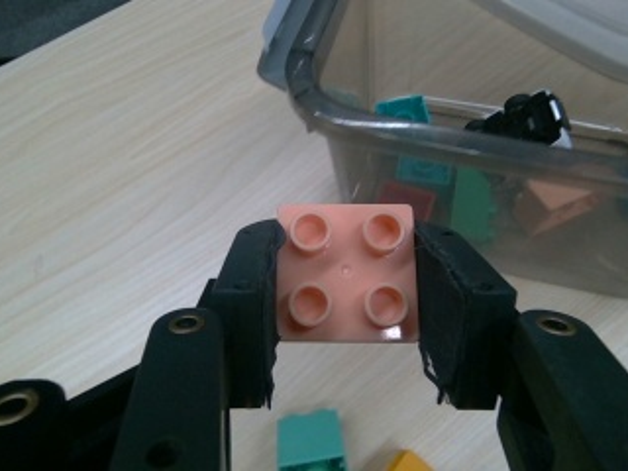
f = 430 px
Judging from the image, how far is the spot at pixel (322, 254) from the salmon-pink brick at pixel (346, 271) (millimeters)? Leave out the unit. 8
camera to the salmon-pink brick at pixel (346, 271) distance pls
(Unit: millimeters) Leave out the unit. 109
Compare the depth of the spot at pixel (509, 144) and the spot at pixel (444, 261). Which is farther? spot at pixel (509, 144)
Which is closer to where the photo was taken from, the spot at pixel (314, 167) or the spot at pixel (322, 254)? spot at pixel (322, 254)
